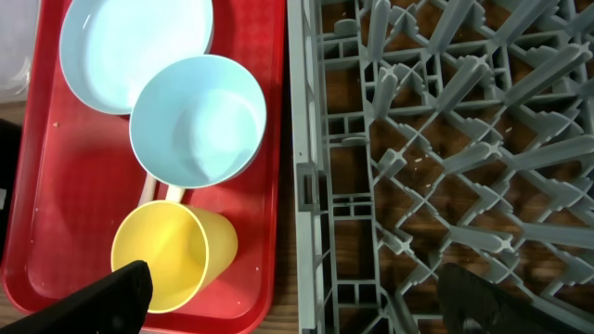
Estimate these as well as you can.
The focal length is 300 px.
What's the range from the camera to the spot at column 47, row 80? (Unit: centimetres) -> 35.1 centimetres
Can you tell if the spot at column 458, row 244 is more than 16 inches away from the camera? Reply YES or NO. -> NO
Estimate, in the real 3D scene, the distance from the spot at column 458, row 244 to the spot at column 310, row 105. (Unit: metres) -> 0.166 metres
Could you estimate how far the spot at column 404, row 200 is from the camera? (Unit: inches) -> 10.3 inches
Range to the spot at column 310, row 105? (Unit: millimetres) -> 217 millimetres
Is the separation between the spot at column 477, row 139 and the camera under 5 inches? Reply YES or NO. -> NO
